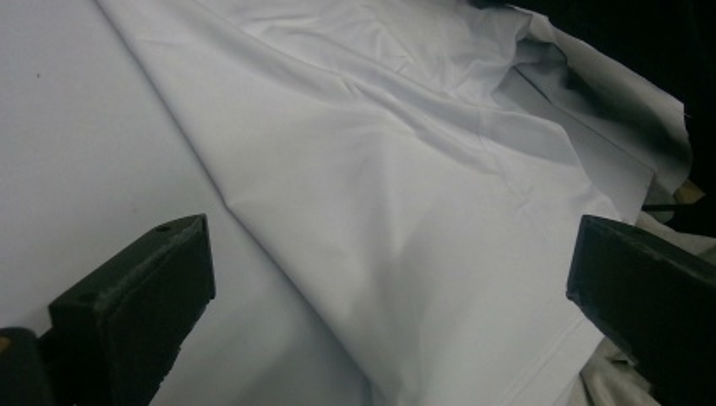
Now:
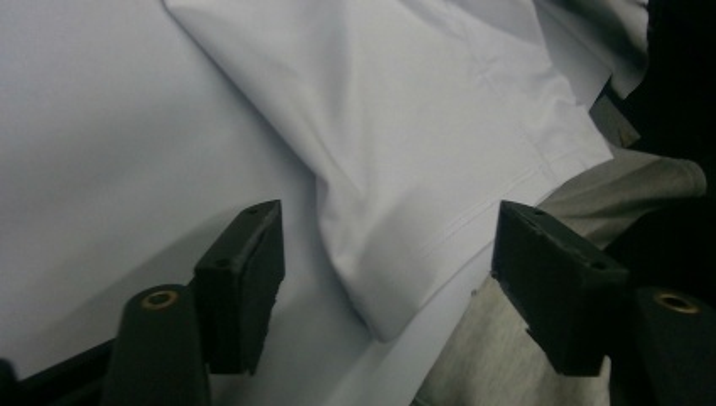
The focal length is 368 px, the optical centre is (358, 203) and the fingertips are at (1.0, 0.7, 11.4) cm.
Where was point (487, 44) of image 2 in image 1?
[523, 175]
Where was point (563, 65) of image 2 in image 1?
[603, 176]
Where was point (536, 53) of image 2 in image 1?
[573, 175]
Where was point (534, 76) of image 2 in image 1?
[574, 200]
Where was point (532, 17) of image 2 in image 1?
[565, 141]
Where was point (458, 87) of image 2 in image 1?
[499, 228]
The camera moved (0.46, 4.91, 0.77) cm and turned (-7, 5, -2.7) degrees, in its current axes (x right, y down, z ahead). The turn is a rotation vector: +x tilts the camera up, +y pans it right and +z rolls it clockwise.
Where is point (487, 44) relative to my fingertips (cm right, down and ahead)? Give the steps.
Same point in image 1: (523, 175)
Lens distortion: small
Corrected for the turn = (523, 175) rotated by (7, -5, 2.7) degrees = (490, 138)
Shift in y = 138 - 44 = 94 px
Pixels from centre = 138 - 203 = -65 px
Depth = (focal length * move down - pixels from centre * move ahead) / shift = (368 * 4.91 - (-65) * 0.77) / 94 = (1806.88 - (-50.05)) / 94 = 1856.93 / 94 = 19.8 cm
Right of the camera = (x - centre x) * depth / focal length = (487 - 358) * 19.8 / 368 = 6.9 cm
Down from the camera = (y - centre y) * depth / focal length = (44 - 203) * 19.8 / 368 = -8.6 cm
Offset = (right, down, depth) - fingertips = (6.9, -8.6, 19.8) - (1.0, 0.7, 11.4) = (5.9, -9.3, 8.4) cm
Between the fingers? no
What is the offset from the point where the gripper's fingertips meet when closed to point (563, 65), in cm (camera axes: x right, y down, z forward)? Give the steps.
Same point in image 1: (603, 176)
Lens distortion: small
Corrected for the turn = (603, 176) rotated by (7, -5, 2.7) degrees = (564, 143)
Shift in y = 143 - 65 = 78 px
Pixels from centre = 143 - 203 = -60 px
Depth = (focal length * move down - pixels from centre * move ahead) / shift = (368 * 4.91 - (-60) * 0.77) / 78 = (1806.88 - (-46.2)) / 78 = 1853.08 / 78 = 23.8 cm
Right of the camera: about 13.4 cm
Down from the camera: about -9.0 cm
Offset = (right, down, depth) - fingertips = (13.4, -9.0, 23.8) - (1.0, 0.7, 11.4) = (12.4, -9.7, 12.4) cm
Between the fingers? no
